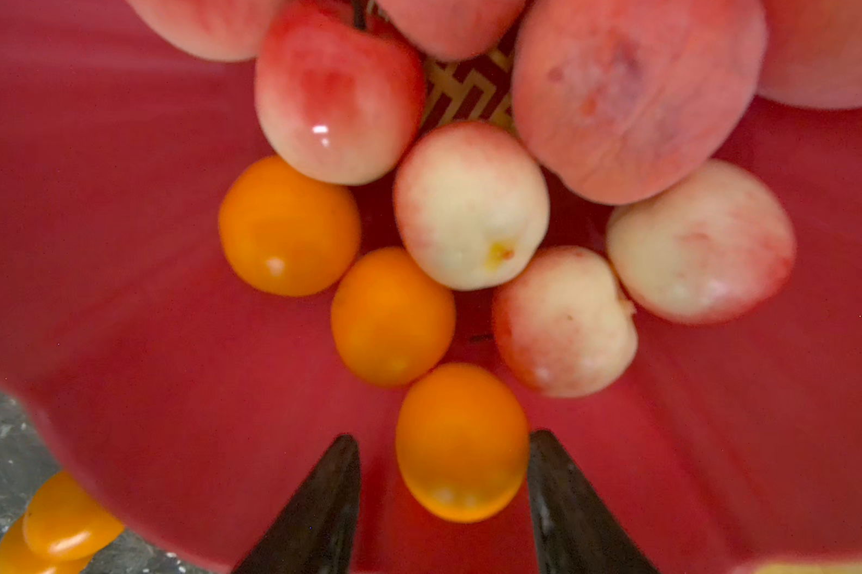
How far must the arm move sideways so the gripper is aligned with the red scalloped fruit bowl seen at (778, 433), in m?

It's 0.076 metres right.

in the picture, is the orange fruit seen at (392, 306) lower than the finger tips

No.

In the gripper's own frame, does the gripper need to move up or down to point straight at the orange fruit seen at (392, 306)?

It's up.

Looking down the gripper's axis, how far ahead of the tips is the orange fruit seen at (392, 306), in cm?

Roughly 0.8 centimetres ahead of the tips.

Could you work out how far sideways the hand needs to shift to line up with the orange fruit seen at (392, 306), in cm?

Best guess: 1.3 centimetres left.

